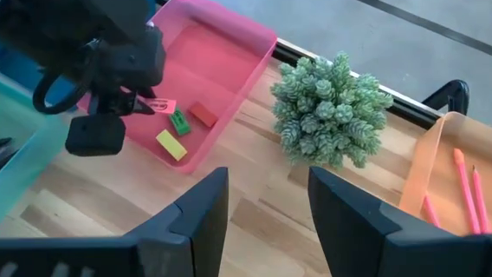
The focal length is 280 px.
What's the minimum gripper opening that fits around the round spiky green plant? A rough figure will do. Around 134 millimeters.
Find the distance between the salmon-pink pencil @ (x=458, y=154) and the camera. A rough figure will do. Around 427 millimeters.
